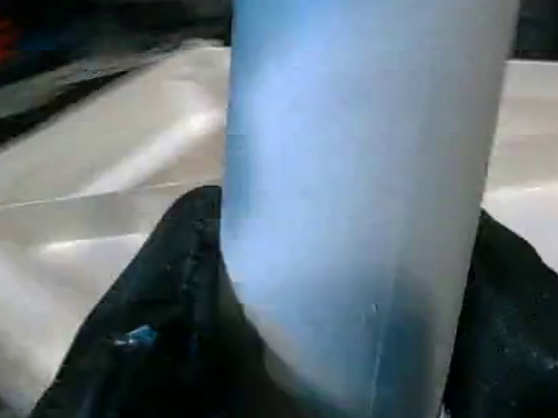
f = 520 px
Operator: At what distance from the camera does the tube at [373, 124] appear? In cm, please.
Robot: 6.2 cm.
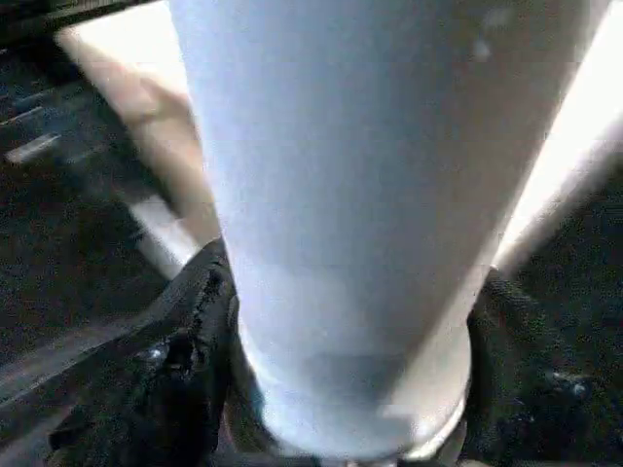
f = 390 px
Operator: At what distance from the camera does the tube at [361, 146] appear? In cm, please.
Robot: 4.1 cm.
